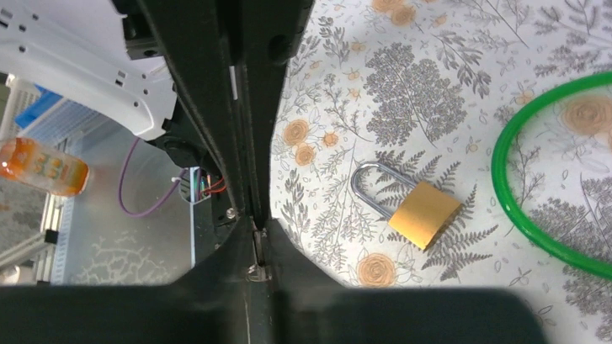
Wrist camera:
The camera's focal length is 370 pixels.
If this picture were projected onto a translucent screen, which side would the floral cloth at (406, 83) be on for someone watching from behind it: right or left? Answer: left
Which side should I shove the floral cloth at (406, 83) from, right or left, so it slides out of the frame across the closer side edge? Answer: left
